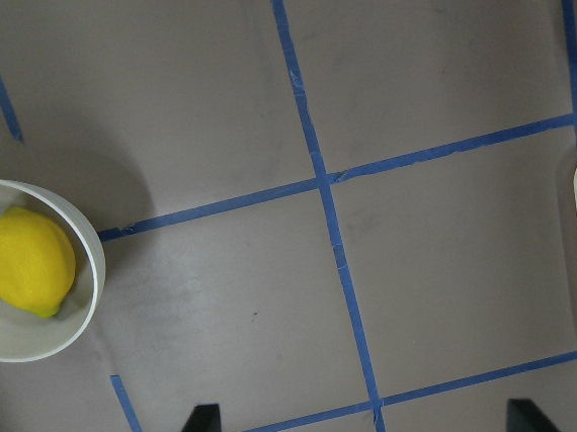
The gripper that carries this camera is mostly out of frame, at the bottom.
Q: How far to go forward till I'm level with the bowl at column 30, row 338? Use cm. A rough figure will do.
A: 24 cm from the fingertips.
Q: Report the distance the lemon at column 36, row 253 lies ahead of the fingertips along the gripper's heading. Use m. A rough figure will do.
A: Still 0.22 m.
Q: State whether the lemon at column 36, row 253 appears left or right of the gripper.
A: The answer is left.
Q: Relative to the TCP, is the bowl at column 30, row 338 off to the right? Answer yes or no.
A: no
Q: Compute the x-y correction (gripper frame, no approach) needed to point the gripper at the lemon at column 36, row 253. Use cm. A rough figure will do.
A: Move the gripper 24 cm left and 3 cm up.
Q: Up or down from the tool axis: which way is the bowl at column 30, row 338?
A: In the gripper's own frame, pointing straight at the bowl at column 30, row 338 requires the gripper to move down.
